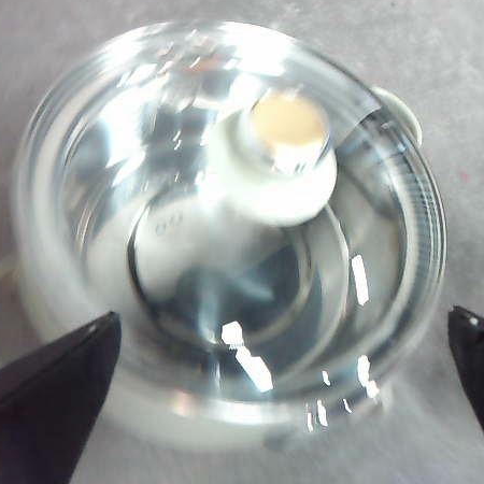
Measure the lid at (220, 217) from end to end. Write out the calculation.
Physical size ≈ 23.4 cm
Endpoints: (43, 102), (409, 340)
Size in pixels = √((409 - 43)² + (340 - 102)²) = 437 px
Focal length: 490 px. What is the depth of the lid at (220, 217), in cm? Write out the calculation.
Depth = focal length × physical size / size in pixels = 490 × 23.4 / 437 = 26.2 cm
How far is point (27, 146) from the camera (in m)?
0.251
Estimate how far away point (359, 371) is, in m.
0.250
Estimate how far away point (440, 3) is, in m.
0.682
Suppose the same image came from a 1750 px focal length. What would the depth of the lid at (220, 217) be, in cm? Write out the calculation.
Depth = focal length × physical size / size in pixels = 1750 × 23.4 / 437 = 93.7 cm
